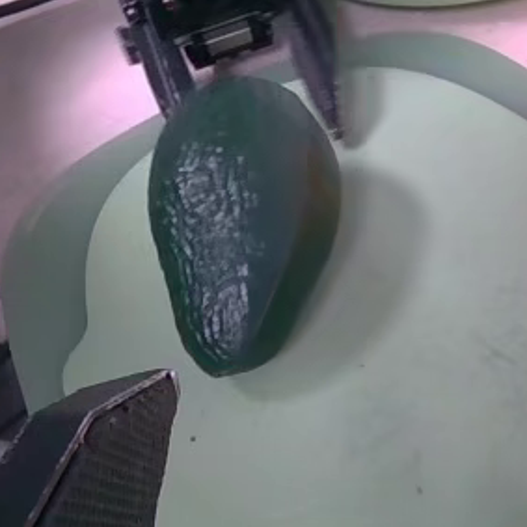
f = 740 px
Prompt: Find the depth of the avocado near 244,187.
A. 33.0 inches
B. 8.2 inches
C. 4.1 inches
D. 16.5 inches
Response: B

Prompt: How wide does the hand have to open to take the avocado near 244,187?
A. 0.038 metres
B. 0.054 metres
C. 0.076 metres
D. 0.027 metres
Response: B

